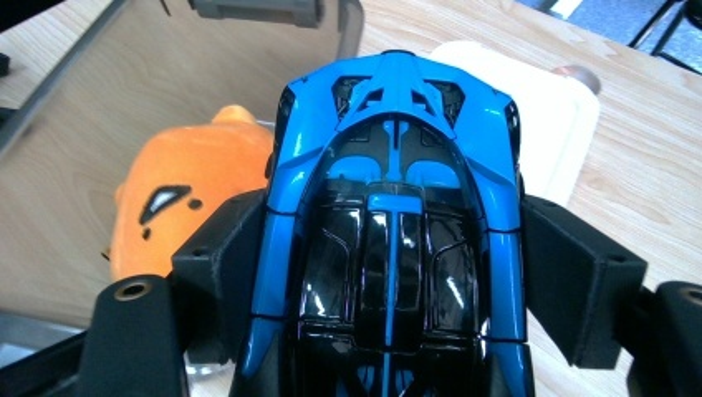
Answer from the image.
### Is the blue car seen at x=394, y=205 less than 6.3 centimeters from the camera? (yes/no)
No

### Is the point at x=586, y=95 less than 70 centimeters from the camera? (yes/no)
Yes

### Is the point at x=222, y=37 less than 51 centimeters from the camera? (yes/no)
Yes

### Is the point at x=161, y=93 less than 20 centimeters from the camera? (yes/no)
No

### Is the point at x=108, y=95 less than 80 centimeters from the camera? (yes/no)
Yes

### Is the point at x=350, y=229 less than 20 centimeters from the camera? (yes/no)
Yes

